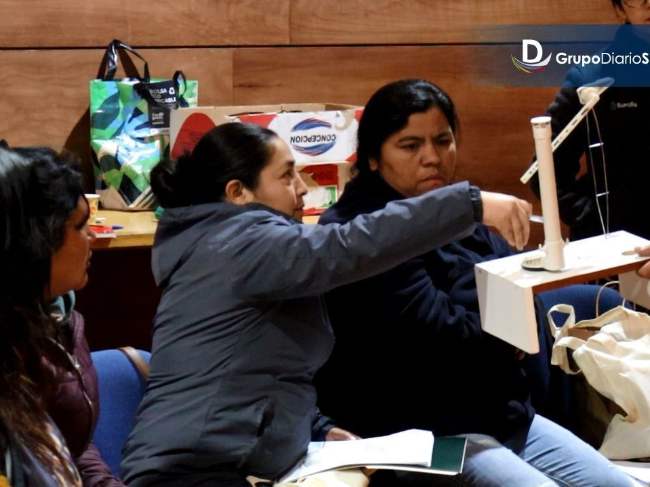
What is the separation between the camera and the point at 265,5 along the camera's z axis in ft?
23.3

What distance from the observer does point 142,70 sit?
686 cm

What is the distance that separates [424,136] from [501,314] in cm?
82

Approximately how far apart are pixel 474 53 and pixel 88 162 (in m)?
1.72

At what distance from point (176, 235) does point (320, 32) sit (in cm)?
343

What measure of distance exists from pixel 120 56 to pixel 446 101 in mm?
2231

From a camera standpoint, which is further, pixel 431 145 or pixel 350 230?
pixel 431 145

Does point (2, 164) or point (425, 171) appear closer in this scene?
point (2, 164)

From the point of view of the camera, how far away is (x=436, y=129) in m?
4.70

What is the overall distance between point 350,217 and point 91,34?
2442 millimetres

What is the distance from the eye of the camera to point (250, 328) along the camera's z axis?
3705 millimetres

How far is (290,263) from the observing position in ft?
11.6

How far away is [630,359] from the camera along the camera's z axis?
183 inches

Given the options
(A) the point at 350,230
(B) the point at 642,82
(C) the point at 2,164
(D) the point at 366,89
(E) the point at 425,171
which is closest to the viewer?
(C) the point at 2,164

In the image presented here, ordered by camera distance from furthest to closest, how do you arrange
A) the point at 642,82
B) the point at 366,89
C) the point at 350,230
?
the point at 366,89, the point at 642,82, the point at 350,230

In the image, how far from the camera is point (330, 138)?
6.24 meters

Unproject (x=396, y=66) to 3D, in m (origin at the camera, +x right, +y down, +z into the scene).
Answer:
(0.27, -0.66, 7.51)

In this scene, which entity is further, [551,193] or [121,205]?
[121,205]

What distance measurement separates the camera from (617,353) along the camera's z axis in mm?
4663

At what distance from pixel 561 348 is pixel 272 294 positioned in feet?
4.25

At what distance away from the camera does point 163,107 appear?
20.8 feet

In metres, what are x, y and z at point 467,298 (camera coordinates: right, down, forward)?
(0.31, 0.12, 4.44)

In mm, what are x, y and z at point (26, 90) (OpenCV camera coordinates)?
(-983, -504, 6607)
